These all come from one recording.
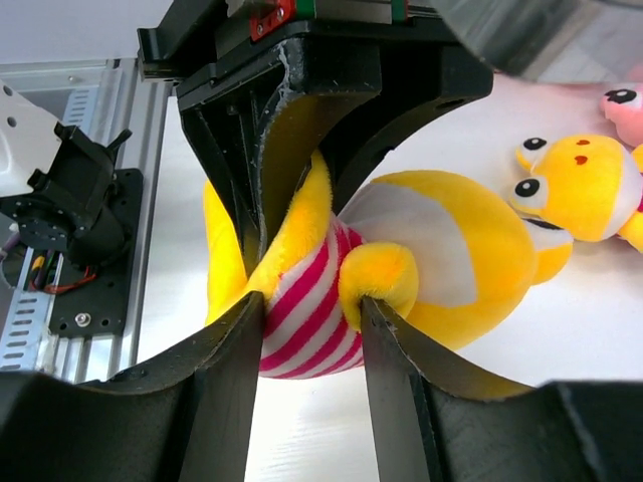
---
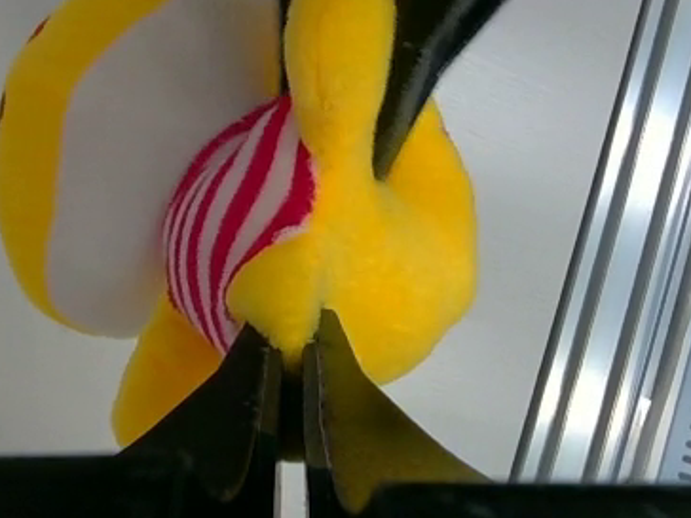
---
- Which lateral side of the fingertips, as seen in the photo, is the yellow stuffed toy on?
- Left.
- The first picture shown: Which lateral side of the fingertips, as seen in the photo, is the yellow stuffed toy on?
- Right.
